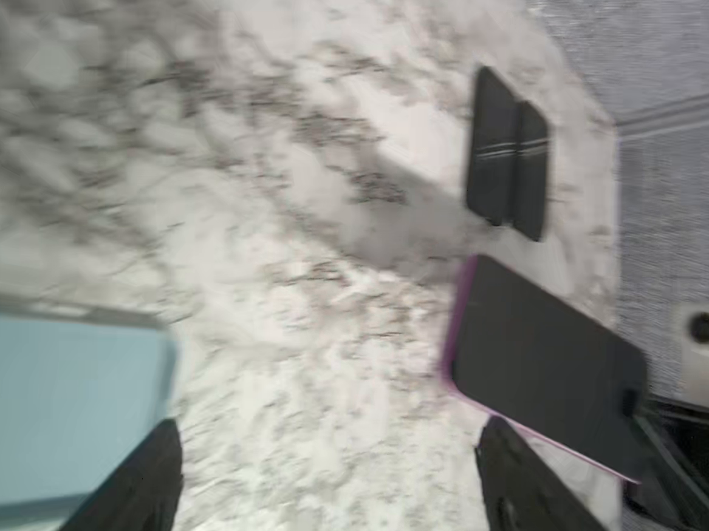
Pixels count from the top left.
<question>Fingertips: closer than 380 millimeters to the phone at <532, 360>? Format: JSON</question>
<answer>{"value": true}</answer>
